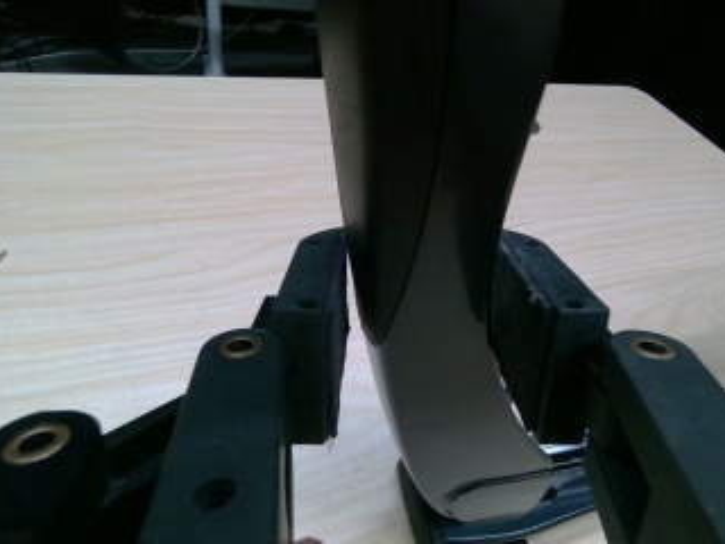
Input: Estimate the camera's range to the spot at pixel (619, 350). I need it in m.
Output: 0.070m
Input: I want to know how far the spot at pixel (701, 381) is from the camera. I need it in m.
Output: 0.064m
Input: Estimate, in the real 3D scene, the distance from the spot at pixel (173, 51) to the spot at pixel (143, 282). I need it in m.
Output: 1.667m
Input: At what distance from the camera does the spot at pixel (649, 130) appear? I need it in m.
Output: 0.554m
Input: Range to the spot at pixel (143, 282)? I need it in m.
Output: 0.286m
